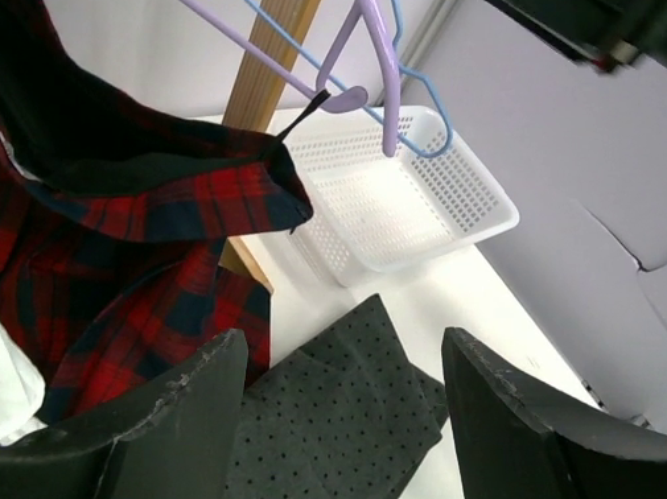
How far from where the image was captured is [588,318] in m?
0.833

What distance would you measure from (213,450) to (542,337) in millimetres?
798

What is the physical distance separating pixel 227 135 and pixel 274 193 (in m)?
0.098

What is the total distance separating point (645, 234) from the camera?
2.438ft

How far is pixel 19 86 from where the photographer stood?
1.227 ft

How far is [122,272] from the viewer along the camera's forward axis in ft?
1.385

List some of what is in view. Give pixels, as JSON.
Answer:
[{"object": "hanger", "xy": [391, 82]}]

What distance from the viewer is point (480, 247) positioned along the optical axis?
3.105 feet

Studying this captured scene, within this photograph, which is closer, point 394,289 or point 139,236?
point 139,236

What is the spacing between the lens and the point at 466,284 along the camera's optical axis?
32.06 inches

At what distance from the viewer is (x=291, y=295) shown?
2.186 ft

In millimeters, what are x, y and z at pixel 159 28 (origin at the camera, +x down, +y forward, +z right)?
(-273, 654, -215)

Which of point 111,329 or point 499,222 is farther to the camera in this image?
point 499,222

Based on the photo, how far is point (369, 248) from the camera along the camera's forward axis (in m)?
0.779

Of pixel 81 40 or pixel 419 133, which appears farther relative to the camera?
pixel 419 133

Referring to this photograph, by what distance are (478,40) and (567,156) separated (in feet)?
0.822

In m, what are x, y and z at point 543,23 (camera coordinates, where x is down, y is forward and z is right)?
(-0.130, 0.296, 0.121)

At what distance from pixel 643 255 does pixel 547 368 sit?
22.2 cm
